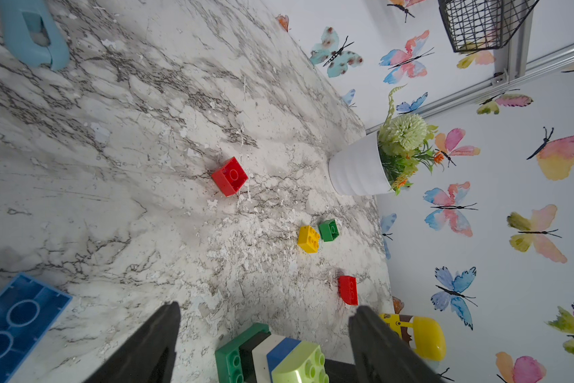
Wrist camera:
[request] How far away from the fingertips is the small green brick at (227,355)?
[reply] around 16 centimetres
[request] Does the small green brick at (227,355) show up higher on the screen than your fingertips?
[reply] no
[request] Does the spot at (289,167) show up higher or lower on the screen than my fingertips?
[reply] higher
